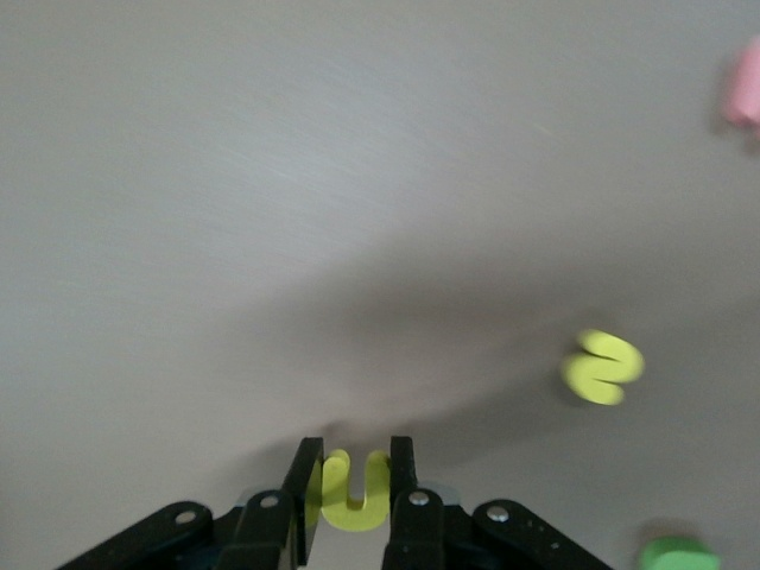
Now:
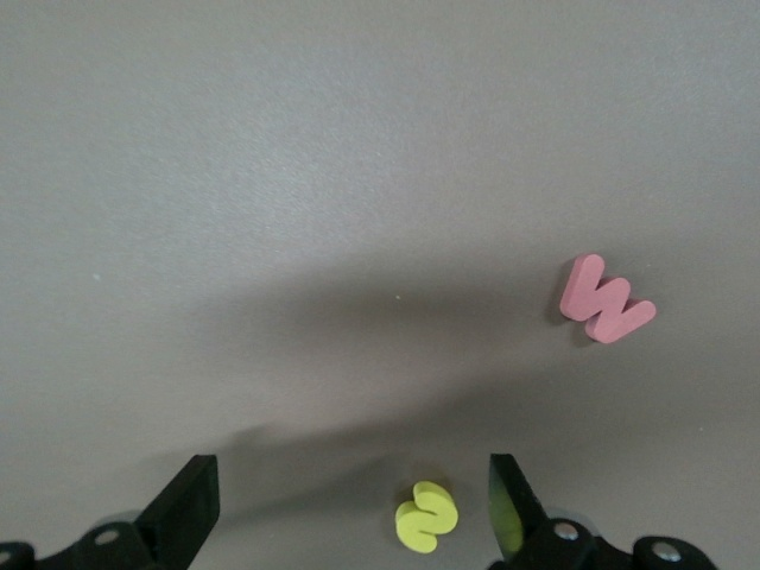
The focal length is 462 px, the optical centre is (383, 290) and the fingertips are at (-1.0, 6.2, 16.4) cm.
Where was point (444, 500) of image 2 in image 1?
[621, 346]
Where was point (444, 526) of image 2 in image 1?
[629, 374]
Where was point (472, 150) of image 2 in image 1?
out of view
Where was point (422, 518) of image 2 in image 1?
[598, 365]
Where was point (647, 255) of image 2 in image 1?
out of view
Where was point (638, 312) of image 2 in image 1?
out of view
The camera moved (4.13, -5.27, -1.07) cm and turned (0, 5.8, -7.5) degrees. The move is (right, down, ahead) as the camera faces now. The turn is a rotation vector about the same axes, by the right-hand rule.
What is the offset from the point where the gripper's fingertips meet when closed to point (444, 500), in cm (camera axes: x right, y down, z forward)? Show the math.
Same point in image 1: (621, 346)
Lens distortion: small
With the camera's turn undone = (621, 346) rotated by (0, -5.8, 7.5) degrees = (556, 370)
Parallax in y = 370 − 500 = -130 px
Pixels from centre = 370 − 290 = 80 px
Depth = (focal length × move down − pixels from centre × move ahead) ÷ parallax = (462 × (-5.27) − 80 × (-1.07)) ÷ (-130) = (-2434.74 − (-85.6)) ÷ (-130) = -2349.14 ÷ (-130) = 18.1 cm
Right of the camera = (x − centre x) × depth ÷ focal length = (444 − 383) × 18.1 ÷ 462 = 2.4 cm
Down from the camera = (y − centre y) × depth ÷ focal length = (500 − 290) × 18.1 ÷ 462 = 8.2 cm
Offset = (right, down, depth) − fingertips = (2.4, 8.2, 18.1) − (-1.0, 6.2, 16.4) = (3.4, 2.0, 1.7) cm
Between the fingers? no
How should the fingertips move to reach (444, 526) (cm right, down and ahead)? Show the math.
Same point in image 1: (629, 374)
Lens distortion: small
With the camera's turn undone = (629, 374) rotated by (0, -5.8, 7.5) degrees = (560, 397)
Parallax in y = 397 − 526 = -129 px
Pixels from centre = 397 − 290 = 107 px
Depth = (focal length × move down − pixels from centre × move ahead) ÷ parallax = (462 × (-5.27) − 107 × (-1.07)) ÷ (-129) = (-2434.74 − (-114.49)) ÷ (-129) = -2320.25 ÷ (-129) = 18.0 cm
Right of the camera = (x − centre x) × depth ÷ focal length = (444 − 383) × 18.0 ÷ 462 = 2.4 cm
Down from the camera = (y − centre y) × depth ÷ focal length = (526 − 290) × 18.0 ÷ 462 = 9.2 cm
Offset = (right, down, depth) − fingertips = (2.4, 9.2, 18.0) − (-1.0, 6.2, 16.4) = (3.4, 3.0, 1.6) cm
Between the fingers? no
